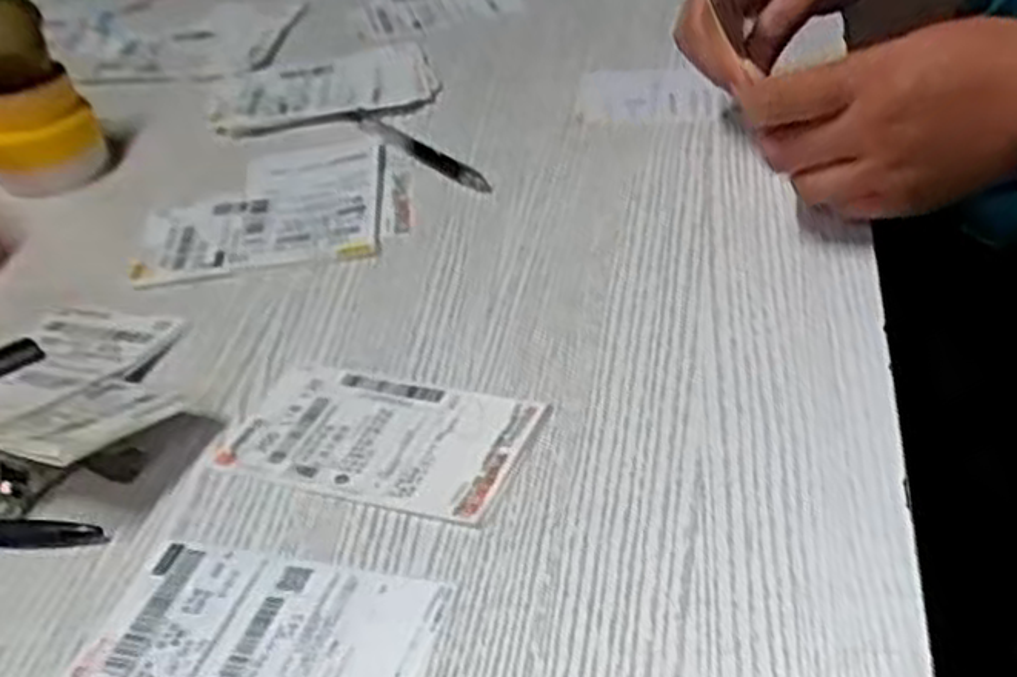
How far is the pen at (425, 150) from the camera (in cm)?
67.5
